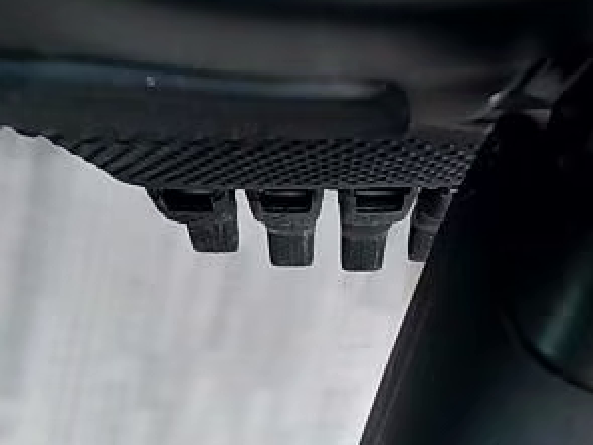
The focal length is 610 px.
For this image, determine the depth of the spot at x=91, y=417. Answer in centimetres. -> 82.1 centimetres
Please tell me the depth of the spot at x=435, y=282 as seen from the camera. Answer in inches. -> 2.6 inches
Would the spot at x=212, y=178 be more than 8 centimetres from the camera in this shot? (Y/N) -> Y
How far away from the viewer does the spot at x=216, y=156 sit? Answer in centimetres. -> 9.4 centimetres
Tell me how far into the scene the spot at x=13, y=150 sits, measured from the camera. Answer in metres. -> 0.662 metres
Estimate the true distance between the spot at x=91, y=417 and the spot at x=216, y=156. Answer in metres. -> 0.822 metres
